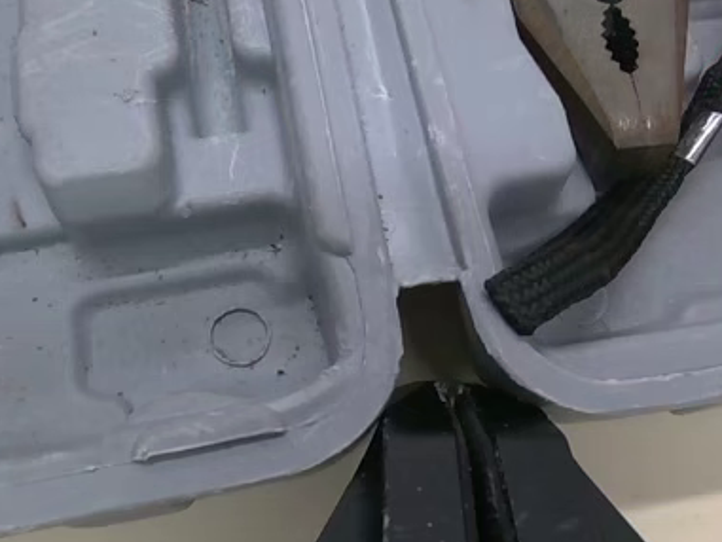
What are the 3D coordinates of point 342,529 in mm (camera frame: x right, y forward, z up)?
(-2, 68, -24)

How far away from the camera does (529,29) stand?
0.107m

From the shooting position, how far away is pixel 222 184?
100mm

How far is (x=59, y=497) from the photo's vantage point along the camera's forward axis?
75 mm

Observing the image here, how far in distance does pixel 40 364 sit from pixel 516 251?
0.066 meters

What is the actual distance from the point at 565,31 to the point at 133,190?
2.47 inches

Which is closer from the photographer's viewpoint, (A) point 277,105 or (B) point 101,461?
(B) point 101,461

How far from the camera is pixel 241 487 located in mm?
76

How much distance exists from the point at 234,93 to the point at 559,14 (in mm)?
47

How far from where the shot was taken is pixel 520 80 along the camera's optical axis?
100 millimetres

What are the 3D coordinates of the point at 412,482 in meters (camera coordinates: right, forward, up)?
(0.005, 0.070, -0.020)

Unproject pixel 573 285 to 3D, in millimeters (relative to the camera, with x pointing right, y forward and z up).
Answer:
(26, 89, -2)

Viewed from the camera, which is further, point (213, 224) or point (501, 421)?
point (213, 224)

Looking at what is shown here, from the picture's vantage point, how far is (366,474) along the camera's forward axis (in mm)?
77

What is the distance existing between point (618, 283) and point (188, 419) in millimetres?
64

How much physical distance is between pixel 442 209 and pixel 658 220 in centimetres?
4.0

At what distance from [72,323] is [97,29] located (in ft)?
0.129

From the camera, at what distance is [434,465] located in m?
0.072

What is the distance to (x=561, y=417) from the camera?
0.277ft

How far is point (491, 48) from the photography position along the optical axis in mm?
102

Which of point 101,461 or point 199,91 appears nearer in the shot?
point 101,461
